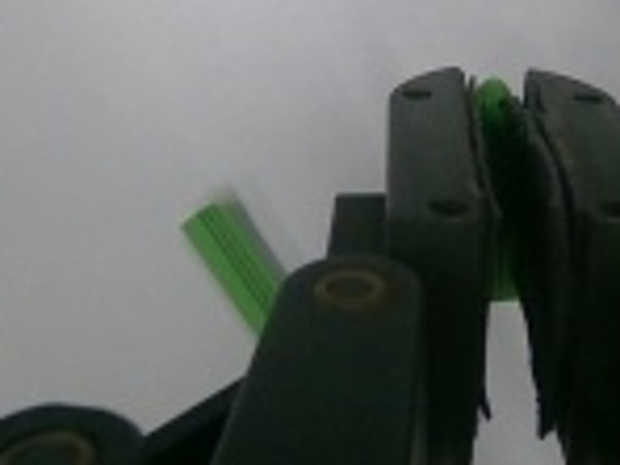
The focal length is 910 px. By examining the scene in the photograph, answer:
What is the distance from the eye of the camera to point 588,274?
0.244 ft

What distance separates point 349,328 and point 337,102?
0.070m

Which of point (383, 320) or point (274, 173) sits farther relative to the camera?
point (274, 173)

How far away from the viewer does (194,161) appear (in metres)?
0.137

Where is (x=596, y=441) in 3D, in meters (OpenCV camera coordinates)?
(0.025, 0.018, 0.080)

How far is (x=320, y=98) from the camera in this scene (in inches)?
5.24

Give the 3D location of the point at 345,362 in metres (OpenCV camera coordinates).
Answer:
(0.003, 0.009, 0.064)

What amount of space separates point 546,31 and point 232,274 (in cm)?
5.7

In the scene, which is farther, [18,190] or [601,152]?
[18,190]

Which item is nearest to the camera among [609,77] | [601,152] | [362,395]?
[362,395]

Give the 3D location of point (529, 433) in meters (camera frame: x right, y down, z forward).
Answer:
(0.032, 0.029, 0.133)

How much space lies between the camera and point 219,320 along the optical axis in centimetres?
13.9

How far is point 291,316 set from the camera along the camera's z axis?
69 mm

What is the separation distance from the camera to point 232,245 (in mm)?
133

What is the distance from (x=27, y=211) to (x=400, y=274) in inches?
3.35

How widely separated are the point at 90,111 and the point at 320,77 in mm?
35

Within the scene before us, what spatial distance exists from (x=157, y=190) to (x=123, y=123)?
0.037 ft

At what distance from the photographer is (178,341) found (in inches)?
5.52

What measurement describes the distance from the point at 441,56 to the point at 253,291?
4.3 centimetres

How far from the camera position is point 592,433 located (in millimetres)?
79

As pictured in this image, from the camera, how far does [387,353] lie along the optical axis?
2.56 inches

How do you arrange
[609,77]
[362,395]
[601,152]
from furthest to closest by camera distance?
[609,77]
[601,152]
[362,395]
